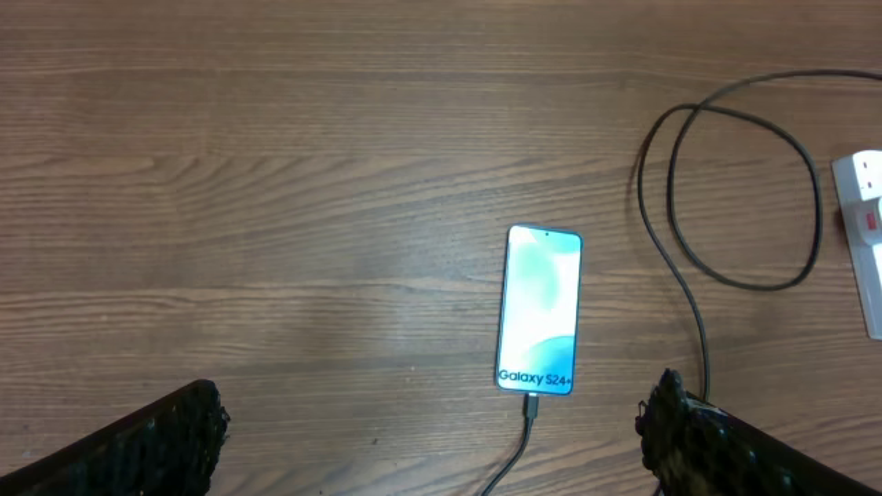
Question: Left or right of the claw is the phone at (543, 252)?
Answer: Right.

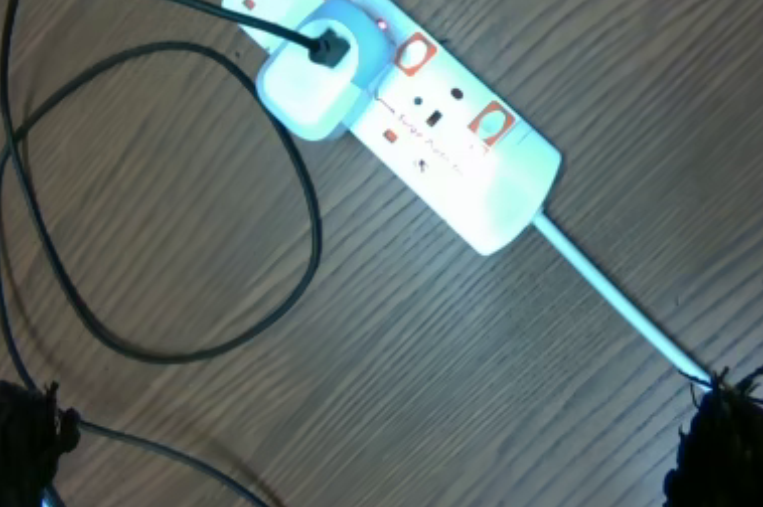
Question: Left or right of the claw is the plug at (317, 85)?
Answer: Left.

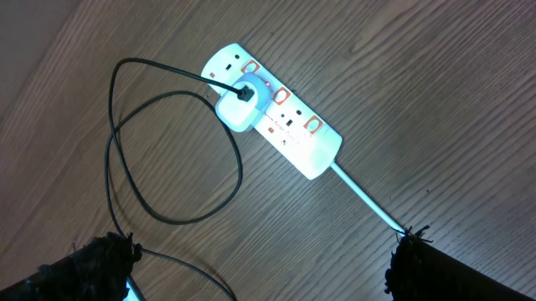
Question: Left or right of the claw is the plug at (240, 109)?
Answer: Left.

